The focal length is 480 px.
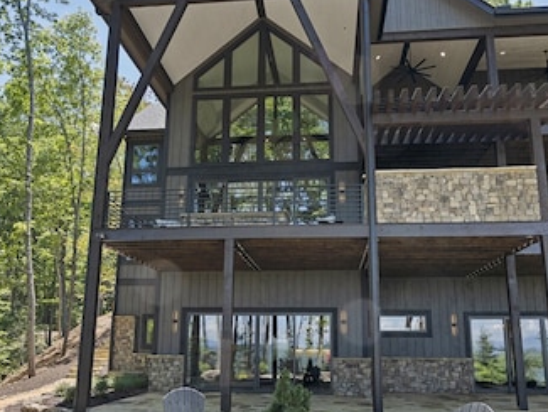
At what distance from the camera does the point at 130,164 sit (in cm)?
1411

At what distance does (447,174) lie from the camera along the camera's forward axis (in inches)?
359

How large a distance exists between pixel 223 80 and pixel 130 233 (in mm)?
5849

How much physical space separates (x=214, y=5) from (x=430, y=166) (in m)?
6.75

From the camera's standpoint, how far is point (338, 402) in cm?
1030

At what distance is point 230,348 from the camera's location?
827 centimetres

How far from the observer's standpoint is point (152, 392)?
38.4 ft

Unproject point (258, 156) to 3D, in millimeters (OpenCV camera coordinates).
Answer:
(-385, -1254, 12624)

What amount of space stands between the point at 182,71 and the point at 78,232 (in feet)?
33.4

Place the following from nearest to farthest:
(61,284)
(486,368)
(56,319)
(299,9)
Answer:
(299,9) → (486,368) → (61,284) → (56,319)

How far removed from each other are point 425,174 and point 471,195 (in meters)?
0.90

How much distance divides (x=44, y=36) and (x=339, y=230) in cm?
1119

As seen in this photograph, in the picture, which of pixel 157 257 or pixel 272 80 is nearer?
pixel 157 257

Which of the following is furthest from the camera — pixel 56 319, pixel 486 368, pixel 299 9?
pixel 56 319

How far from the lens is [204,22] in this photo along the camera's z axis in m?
12.2

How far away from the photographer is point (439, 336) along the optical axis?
39.1 feet

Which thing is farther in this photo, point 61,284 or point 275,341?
point 61,284

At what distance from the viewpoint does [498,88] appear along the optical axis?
9.02 meters

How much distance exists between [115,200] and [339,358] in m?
6.87

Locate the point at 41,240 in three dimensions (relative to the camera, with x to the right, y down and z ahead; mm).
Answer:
(-10345, 1599, 21409)

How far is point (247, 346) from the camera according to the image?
472 inches

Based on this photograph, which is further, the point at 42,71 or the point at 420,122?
the point at 42,71

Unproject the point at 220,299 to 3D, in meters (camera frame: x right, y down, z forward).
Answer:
(-1.37, 2.43, 12.18)
